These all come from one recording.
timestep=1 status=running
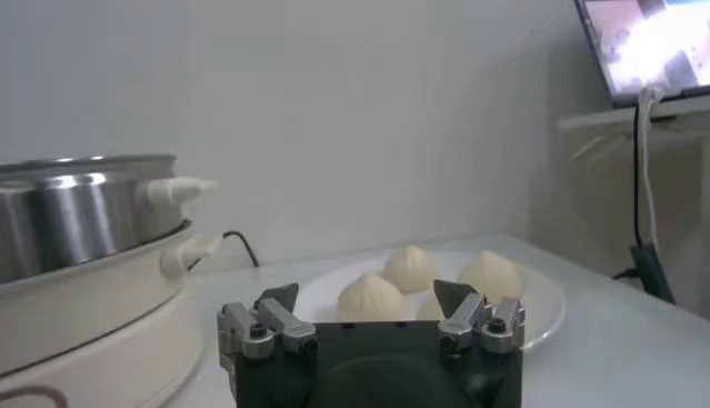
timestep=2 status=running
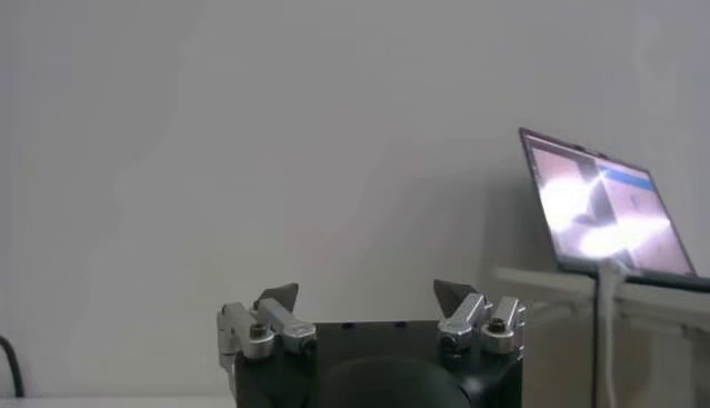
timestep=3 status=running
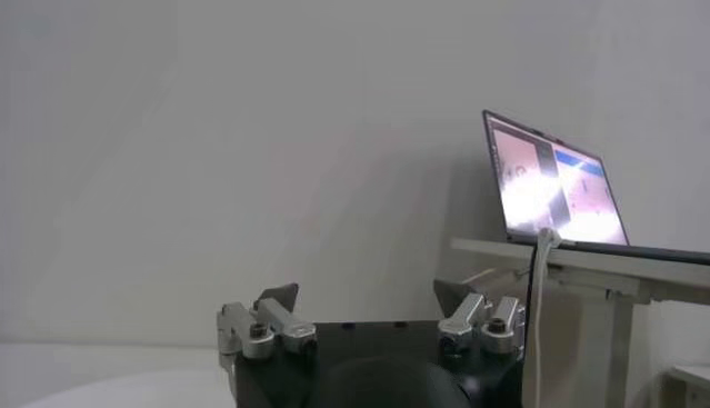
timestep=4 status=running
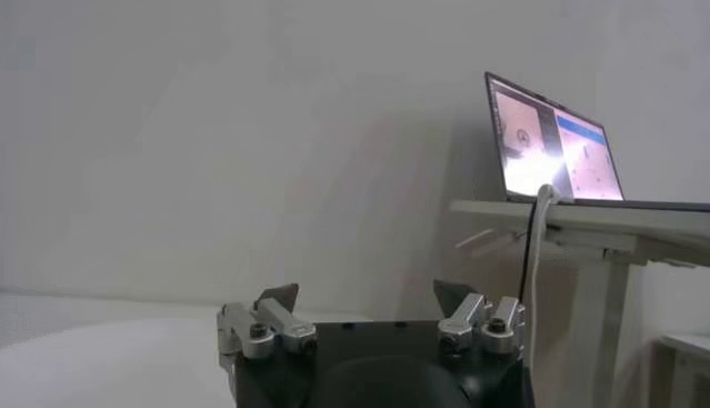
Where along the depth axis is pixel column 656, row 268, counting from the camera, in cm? 94.1 centimeters
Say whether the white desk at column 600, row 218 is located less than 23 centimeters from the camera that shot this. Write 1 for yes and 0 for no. 0
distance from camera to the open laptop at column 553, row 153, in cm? 69.9 centimeters
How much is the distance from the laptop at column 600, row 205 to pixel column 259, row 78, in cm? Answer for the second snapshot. 62.6 centimeters
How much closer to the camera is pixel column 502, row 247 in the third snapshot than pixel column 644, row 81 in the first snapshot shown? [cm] 16.1 centimeters
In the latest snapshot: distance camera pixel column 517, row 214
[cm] 48.0 centimeters
